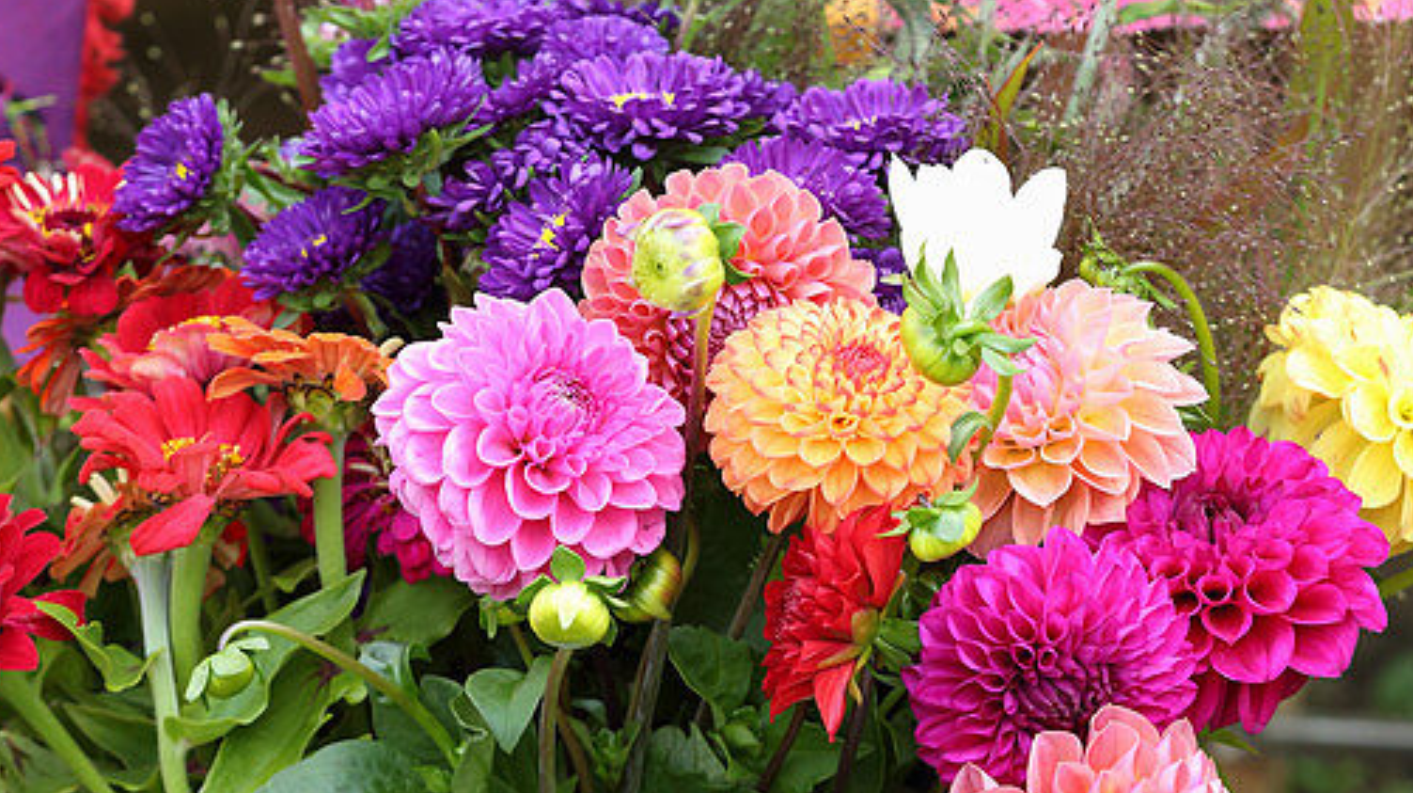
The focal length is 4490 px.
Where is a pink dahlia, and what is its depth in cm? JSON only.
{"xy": [531, 441], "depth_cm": 112.1}
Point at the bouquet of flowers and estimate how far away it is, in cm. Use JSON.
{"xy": [616, 450], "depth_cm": 112.4}
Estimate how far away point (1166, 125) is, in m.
1.258
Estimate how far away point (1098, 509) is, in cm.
116.5
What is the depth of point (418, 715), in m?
1.204
